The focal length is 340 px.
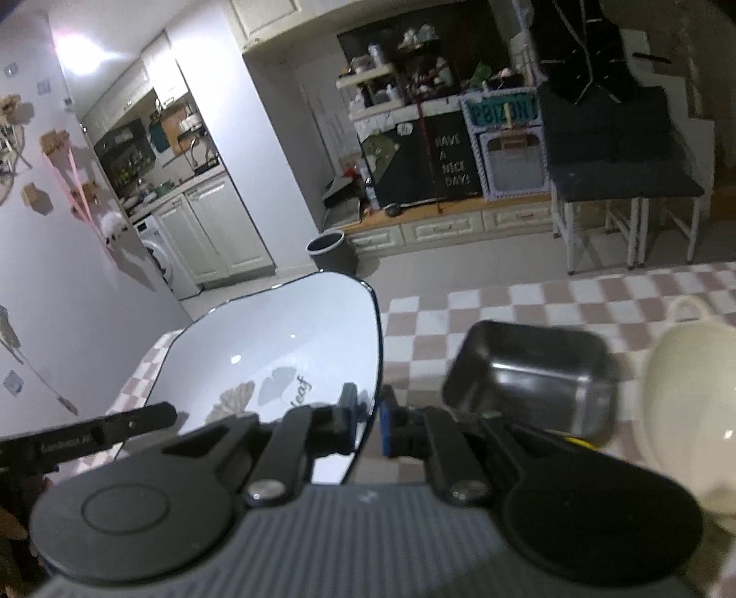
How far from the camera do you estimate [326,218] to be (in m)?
2.152

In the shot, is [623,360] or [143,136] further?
[143,136]

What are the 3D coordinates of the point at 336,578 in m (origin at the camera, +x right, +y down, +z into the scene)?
(-0.004, 0.036, 0.036)

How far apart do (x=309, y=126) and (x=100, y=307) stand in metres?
1.723

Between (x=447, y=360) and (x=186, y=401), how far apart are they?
10.07 inches

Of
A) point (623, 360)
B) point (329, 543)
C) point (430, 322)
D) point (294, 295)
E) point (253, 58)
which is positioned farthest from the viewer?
point (253, 58)

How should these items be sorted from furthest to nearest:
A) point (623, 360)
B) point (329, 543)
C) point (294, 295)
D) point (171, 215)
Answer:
1. point (171, 215)
2. point (623, 360)
3. point (294, 295)
4. point (329, 543)

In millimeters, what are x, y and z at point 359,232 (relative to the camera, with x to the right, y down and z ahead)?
(-54, -468, 2002)

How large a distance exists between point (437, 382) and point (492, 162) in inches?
62.61

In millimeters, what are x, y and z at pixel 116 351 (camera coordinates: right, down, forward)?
(-782, 123, 848)

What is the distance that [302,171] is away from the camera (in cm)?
191.9

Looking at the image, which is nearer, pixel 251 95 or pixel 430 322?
pixel 430 322

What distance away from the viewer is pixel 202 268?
8.272ft

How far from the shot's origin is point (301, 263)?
2258mm

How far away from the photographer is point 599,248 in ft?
4.820

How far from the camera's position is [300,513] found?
49 mm

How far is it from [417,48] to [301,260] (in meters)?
1.499

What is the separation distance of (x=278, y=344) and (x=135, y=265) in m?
1.049

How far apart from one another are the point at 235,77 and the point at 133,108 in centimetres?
110.5

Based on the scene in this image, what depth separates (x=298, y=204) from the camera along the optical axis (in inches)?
77.45

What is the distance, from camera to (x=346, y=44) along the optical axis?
5.221 feet

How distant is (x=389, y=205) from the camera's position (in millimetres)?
1934

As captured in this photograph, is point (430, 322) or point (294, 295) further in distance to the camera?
point (430, 322)
